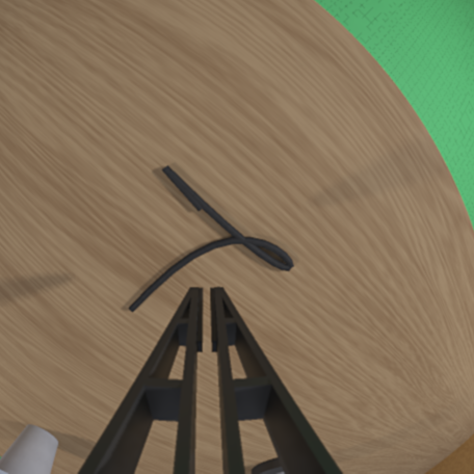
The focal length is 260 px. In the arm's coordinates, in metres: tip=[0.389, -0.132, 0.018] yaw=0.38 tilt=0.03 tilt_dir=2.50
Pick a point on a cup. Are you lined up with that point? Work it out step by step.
Cup: pixel (31, 448)
Where the gripper would land: (207, 248)
Error right in the picture ≈ -0.245 m
Error up in the picture ≈ -0.292 m
Picture right, in the arm's axes = (cos(yaw), sin(yaw)) = (cos(0.38), sin(0.38)) = (0.929, 0.371)
Picture up, in the arm's axes = (-sin(yaw), cos(yaw)) = (-0.371, 0.929)
Move = error right · picture right + error up · picture up = -0.245 · (0.929, 0.371) + (-0.292) · (-0.371, 0.929) = (-0.119, -0.362) m
Target = tip + move = (0.389, -0.132) + (-0.119, -0.362) = (0.270, -0.494) m
Distance to move = √((-0.119)² + (-0.362)²) = 0.381 m
Lined up (within 0.02 m)? 0.381 ≥ 0.02, so no
